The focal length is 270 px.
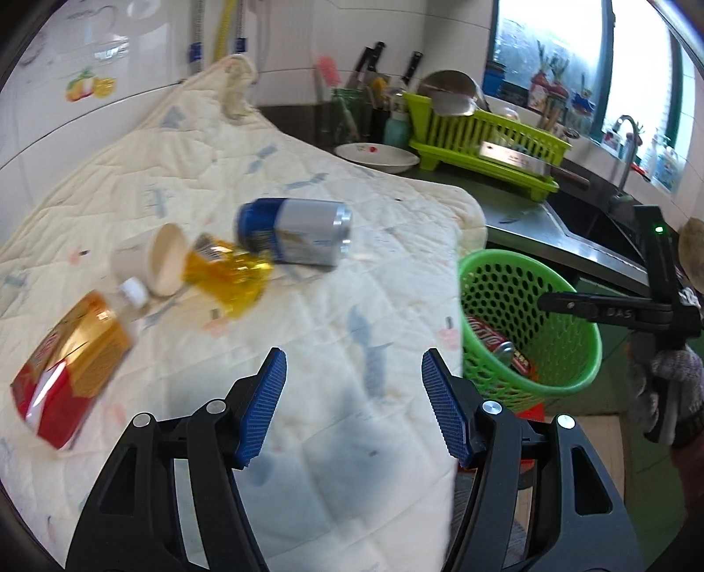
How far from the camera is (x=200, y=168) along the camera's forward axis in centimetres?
35.4

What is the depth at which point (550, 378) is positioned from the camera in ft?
1.185

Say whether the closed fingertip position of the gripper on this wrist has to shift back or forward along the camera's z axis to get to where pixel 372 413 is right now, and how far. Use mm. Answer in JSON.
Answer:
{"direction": "forward", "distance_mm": 45}

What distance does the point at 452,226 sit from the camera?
375 millimetres

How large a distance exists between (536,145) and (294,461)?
70.1cm

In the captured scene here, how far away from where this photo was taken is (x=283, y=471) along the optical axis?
0.139m

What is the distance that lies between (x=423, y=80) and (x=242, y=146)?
0.440 metres

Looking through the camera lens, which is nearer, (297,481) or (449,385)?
(449,385)

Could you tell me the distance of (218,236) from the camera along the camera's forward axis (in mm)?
316

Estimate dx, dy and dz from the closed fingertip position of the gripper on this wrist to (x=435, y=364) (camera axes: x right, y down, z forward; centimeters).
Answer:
(3.3, -0.3, -2.9)

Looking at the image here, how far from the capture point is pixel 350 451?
0.154 meters

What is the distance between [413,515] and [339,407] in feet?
0.308

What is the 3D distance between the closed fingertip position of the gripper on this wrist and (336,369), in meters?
0.076

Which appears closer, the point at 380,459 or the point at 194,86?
the point at 380,459

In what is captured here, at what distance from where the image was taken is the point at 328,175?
0.445 m

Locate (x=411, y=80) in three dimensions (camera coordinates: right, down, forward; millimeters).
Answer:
(180, -643, 664)

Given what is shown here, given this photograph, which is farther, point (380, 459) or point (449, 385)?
point (380, 459)

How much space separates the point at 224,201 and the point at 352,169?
0.766ft

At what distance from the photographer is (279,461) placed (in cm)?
14.4

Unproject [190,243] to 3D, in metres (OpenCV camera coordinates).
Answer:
(-0.212, -0.054, 0.305)

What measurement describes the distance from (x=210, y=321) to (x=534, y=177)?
68.7 cm

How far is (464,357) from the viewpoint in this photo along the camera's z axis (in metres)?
0.295

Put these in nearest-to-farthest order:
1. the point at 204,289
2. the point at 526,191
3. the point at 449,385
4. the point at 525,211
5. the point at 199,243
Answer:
the point at 449,385 → the point at 199,243 → the point at 204,289 → the point at 525,211 → the point at 526,191

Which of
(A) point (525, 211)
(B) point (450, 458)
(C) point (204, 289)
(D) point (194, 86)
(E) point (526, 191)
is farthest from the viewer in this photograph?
(E) point (526, 191)

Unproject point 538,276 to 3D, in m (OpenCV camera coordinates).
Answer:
(0.326, -0.015, 0.400)

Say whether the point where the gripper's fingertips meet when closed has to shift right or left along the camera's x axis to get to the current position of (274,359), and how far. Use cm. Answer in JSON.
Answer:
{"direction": "left", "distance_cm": 3.3}

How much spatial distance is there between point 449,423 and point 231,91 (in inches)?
20.42
